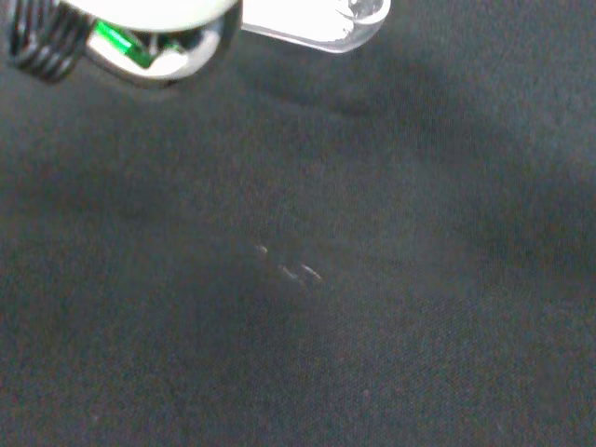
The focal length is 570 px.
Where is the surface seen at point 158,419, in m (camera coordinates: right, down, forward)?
(-0.033, 0.045, 0.132)

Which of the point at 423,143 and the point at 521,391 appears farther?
the point at 423,143

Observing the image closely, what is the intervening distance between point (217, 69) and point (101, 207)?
0.189ft

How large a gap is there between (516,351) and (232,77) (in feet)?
0.378

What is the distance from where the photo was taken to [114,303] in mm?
142

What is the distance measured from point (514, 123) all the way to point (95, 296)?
14.0 cm

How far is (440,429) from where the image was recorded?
142 millimetres

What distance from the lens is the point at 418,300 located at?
0.156 m

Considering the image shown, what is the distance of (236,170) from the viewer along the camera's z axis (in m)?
0.164

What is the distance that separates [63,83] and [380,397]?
12.5 centimetres

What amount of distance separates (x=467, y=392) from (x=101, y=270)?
0.099m

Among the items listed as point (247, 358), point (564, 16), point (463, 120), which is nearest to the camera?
point (247, 358)

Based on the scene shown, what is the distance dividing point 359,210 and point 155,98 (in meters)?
0.069

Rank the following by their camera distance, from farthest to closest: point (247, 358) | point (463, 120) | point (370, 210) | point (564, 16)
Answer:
point (564, 16) → point (463, 120) → point (370, 210) → point (247, 358)

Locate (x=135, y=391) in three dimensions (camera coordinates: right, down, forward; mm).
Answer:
(-39, 39, 134)

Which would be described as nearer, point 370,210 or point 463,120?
point 370,210

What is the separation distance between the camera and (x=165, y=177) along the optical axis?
0.159 m

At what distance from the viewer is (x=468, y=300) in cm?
15.8

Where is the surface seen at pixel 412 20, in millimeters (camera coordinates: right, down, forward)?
(39, -72, 202)

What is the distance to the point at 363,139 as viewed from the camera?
176mm

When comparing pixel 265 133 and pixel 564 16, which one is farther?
pixel 564 16

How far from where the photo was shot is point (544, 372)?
0.504 feet

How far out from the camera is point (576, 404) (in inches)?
5.96
